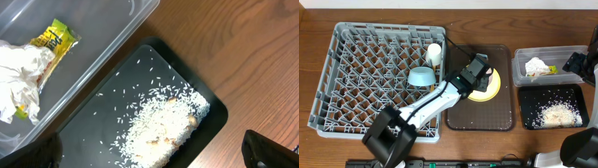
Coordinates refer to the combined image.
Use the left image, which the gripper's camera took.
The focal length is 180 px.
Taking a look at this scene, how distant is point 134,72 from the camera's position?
0.948ft

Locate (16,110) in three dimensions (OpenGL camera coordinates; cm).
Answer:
(-17.1, -3.4, -23.2)

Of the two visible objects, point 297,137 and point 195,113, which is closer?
point 195,113

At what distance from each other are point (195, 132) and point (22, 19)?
31.7 cm

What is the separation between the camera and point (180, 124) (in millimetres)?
316

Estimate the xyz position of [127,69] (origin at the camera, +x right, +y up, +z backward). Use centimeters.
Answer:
(-3.5, 2.3, -28.6)

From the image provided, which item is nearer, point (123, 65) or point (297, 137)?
point (123, 65)

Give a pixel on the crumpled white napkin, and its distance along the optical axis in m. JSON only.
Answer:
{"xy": [9, 75], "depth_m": 0.218}

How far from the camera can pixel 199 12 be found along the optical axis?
0.984 ft

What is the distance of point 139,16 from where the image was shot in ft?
0.910

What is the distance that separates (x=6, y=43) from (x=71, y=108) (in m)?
0.119

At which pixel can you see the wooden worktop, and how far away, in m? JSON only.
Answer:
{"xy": [251, 47], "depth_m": 0.332}

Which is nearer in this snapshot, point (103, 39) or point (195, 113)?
point (103, 39)

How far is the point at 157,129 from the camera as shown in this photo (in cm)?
30.9

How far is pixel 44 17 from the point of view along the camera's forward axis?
0.824ft

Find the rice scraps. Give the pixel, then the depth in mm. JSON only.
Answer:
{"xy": [161, 127], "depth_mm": 310}

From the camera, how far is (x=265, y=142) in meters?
0.079

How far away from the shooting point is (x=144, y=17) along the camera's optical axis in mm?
281

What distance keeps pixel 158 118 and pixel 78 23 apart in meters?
0.192

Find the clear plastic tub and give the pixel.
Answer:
(139, 13)

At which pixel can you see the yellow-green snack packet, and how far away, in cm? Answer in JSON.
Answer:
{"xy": [57, 38], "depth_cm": 24.4}

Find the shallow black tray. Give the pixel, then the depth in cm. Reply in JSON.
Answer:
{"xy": [211, 113], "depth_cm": 32.3}

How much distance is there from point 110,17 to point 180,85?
155mm
